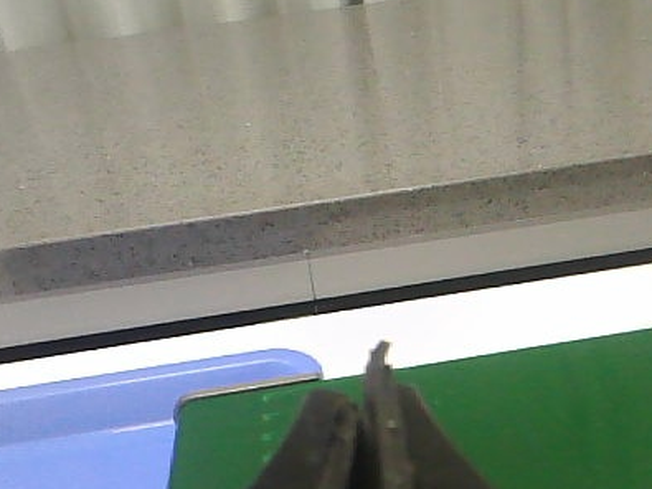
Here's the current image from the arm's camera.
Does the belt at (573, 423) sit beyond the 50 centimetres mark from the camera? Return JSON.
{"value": false}
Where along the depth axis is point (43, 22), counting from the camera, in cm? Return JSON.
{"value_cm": 113.3}
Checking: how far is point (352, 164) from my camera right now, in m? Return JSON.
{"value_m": 0.632}
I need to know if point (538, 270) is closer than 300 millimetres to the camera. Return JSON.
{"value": false}
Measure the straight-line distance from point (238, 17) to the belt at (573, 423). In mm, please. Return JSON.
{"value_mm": 892}
